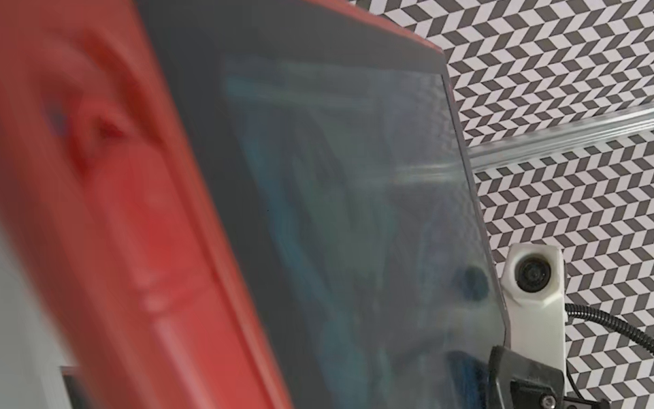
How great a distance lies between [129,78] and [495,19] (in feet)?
1.904

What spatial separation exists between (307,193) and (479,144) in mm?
772

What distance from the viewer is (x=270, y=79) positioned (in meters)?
0.075

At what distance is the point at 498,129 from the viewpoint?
0.756 m

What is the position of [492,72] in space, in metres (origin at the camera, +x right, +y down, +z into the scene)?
(0.235, -0.172, 0.639)

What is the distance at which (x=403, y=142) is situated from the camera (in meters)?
0.136

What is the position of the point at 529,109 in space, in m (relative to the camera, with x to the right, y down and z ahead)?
(0.329, -0.145, 0.717)

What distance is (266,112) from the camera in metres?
0.072

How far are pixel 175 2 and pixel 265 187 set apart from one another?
0.022 meters

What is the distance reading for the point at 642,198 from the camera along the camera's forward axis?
693 millimetres

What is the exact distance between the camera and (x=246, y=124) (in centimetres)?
6.7

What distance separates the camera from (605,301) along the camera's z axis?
0.669 metres

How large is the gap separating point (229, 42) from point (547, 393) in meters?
0.201

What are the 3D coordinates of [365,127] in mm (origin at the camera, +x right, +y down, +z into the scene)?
(10, -16, 108)

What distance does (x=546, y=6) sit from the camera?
0.537 meters

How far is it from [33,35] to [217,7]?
0.025m

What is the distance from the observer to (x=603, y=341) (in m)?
0.662
